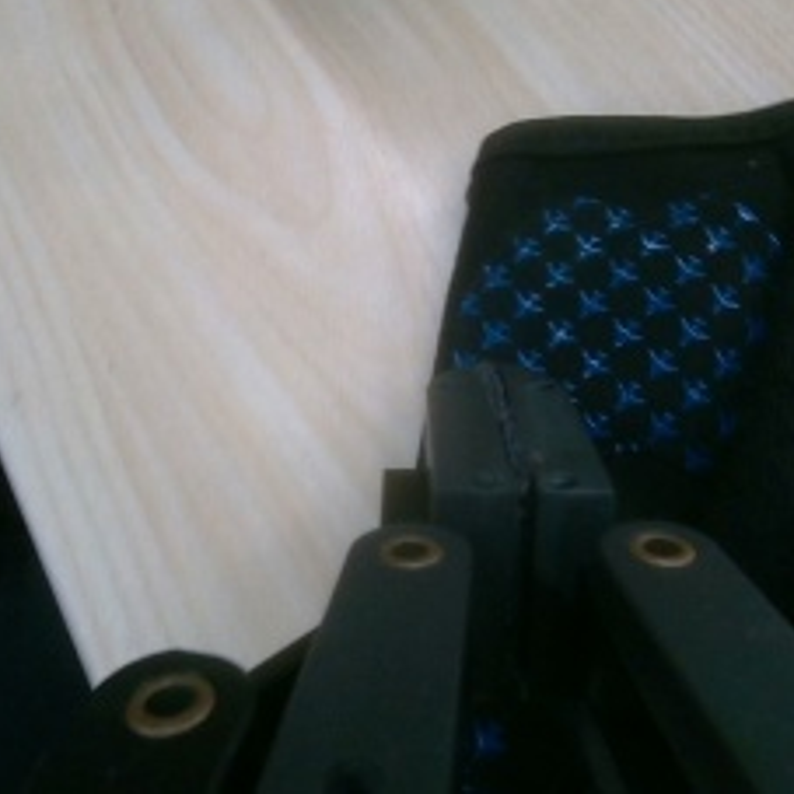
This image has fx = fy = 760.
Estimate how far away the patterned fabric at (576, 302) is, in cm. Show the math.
Real span ~ 3.9 cm
Edge pixels: (478, 279), (754, 345)
Span in pixels = sqrt((754 - 478)**2 + (345 - 279)**2) = 284 px
Depth = focal length * real span / span in pixels = 760 * 3.9 / 284 = 10.4 cm
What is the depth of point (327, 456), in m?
0.118
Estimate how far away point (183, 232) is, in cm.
13.3
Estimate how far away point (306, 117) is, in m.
0.141
